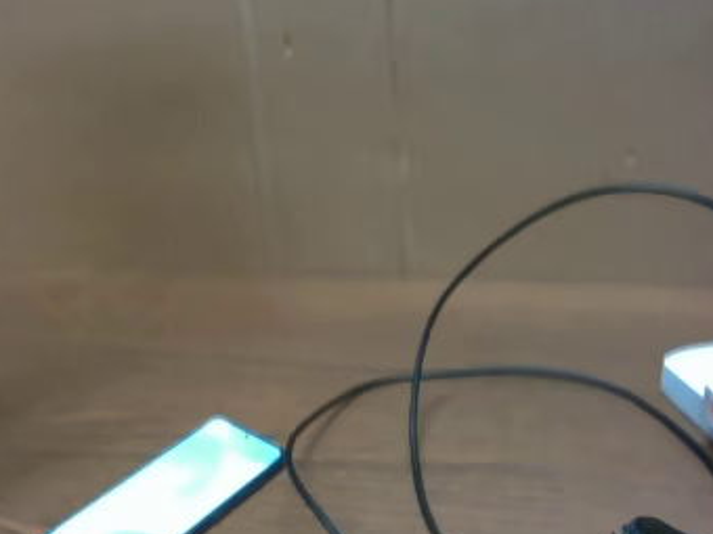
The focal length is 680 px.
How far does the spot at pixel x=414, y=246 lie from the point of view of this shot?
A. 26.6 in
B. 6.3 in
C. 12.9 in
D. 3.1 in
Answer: A. 26.6 in
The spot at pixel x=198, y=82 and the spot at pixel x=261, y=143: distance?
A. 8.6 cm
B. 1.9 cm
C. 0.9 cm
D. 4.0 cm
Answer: A. 8.6 cm
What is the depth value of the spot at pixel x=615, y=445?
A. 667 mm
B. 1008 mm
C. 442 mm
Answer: C. 442 mm
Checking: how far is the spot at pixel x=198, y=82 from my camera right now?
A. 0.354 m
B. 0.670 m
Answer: B. 0.670 m
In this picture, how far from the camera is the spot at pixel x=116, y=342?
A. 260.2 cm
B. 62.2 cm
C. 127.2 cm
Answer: B. 62.2 cm
